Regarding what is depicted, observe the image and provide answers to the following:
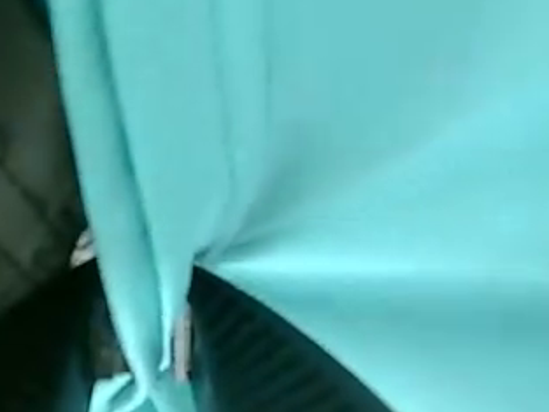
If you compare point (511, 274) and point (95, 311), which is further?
point (511, 274)

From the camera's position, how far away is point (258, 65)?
126mm

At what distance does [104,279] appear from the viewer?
0.408 feet

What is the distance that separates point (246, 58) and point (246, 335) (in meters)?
0.042

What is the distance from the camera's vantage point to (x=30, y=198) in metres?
0.123

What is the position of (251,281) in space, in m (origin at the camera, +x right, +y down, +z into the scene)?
(-0.004, 0.014, 0.152)

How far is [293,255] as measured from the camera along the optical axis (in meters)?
0.155

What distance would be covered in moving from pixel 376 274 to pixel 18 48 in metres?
0.083

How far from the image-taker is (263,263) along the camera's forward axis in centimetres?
15.3

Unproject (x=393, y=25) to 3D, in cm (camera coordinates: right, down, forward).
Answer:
(1.9, -2.9, 13.0)

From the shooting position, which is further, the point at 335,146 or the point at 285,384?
the point at 335,146

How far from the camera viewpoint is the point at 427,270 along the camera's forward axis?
6.41 inches

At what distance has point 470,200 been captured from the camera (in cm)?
15.5

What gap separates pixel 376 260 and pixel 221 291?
0.043 meters

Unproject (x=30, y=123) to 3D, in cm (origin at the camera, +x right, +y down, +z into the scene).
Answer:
(-3.7, -1.2, 11.7)

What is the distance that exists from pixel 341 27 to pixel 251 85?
17mm

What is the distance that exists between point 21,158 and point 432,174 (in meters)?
0.074

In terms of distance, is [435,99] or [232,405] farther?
[435,99]

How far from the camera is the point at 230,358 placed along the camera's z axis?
0.110 metres

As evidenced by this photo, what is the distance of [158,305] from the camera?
131 mm

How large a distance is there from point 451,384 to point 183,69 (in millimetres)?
95
